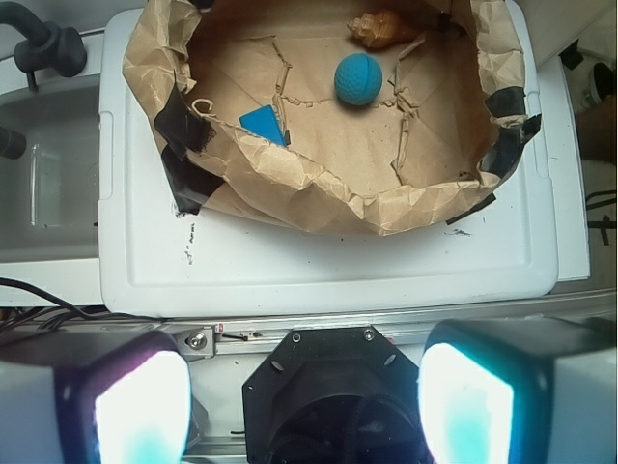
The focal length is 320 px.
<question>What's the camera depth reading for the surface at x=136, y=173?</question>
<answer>28.7cm</answer>
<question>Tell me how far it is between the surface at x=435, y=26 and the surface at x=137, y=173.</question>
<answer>30.1cm</answer>
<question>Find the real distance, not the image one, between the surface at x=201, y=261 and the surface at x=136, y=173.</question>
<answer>10.1cm</answer>
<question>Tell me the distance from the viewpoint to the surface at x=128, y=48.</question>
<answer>19.5cm</answer>
